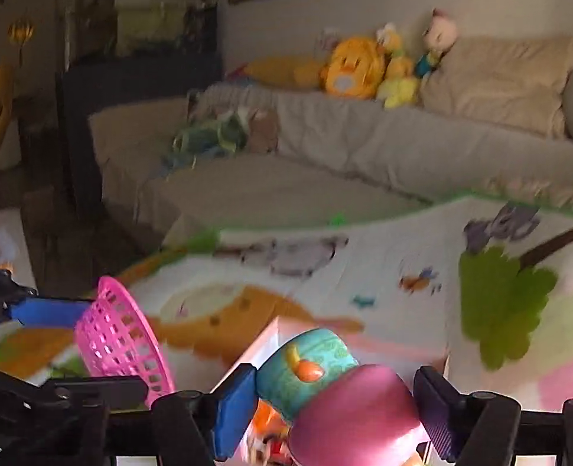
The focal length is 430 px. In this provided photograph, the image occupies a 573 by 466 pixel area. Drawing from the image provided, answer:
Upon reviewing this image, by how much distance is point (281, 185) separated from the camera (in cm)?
148.9

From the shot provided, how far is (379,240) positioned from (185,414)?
2.617ft

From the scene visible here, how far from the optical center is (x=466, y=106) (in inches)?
45.54

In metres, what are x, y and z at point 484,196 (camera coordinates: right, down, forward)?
(0.380, -0.076, 0.794)

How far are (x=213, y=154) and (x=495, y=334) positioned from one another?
1435 mm

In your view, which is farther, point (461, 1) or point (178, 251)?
point (461, 1)

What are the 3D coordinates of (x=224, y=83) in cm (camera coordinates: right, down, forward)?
(-34.2, -79.5, 224.7)

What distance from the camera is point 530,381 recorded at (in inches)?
15.40

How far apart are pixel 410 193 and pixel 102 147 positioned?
1.584 metres

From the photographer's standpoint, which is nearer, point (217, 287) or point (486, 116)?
point (217, 287)

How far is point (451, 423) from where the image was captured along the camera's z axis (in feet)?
0.290

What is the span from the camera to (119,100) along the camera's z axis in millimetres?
2254

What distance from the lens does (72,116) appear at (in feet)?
7.004

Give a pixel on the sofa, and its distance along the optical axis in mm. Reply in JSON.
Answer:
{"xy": [388, 149], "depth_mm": 1410}

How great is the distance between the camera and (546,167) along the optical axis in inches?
38.66

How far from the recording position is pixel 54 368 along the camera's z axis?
1.630ft

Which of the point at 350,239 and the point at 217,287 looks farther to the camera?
the point at 350,239

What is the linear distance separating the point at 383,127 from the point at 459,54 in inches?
14.02

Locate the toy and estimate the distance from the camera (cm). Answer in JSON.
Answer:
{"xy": [350, 411], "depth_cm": 11.0}

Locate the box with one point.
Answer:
[270, 344]
